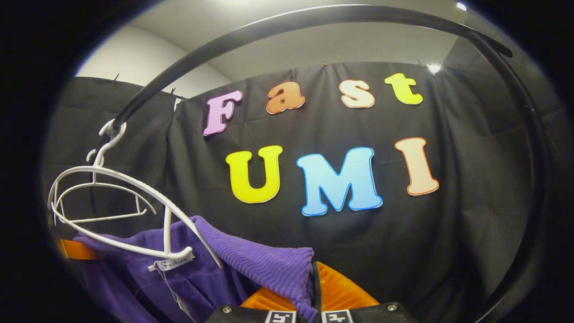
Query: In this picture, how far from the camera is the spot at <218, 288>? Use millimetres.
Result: 126 mm.
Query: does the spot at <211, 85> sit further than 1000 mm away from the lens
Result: Yes.
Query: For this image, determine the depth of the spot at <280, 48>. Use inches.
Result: 91.8 in.
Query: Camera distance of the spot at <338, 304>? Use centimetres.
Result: 6.0 cm.
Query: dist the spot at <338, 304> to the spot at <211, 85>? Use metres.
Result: 2.931 m.
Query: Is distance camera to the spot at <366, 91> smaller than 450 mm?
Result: No.
